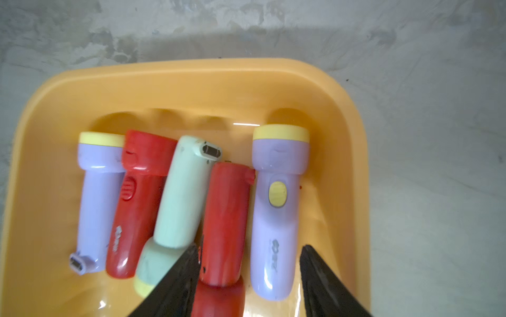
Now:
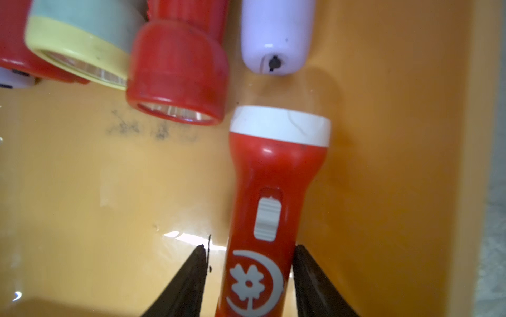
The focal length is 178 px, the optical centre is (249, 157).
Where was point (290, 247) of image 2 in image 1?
moved
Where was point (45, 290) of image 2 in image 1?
out of view
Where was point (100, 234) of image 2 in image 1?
out of view
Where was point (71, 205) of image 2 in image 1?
out of view
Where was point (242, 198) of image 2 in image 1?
moved
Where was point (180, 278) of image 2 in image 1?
on the gripper
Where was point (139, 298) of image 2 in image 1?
out of view
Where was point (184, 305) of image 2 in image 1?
on the gripper
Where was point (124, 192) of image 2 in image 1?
out of view
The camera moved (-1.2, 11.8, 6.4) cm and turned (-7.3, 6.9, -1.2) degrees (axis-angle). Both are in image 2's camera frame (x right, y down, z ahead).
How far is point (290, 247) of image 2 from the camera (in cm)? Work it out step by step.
Match in image 1: it moved, so can't triangulate
Estimated depth ≈ 8.4 cm
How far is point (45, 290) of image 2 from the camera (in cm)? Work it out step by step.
Match in image 1: out of view, so can't triangulate
Estimated depth ≈ 13.3 cm
